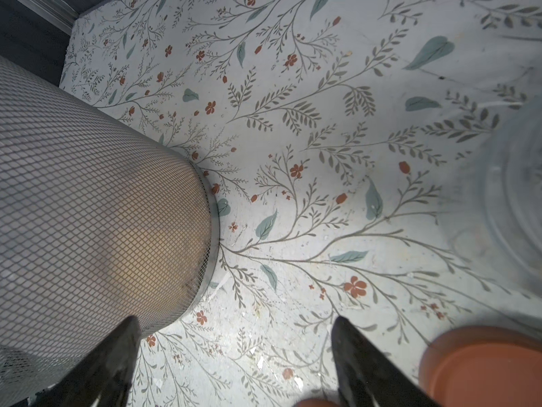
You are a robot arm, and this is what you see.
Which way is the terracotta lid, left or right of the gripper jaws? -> Right.
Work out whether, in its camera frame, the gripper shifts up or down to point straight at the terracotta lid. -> Down.
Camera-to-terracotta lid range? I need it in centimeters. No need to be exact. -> ~13 cm.
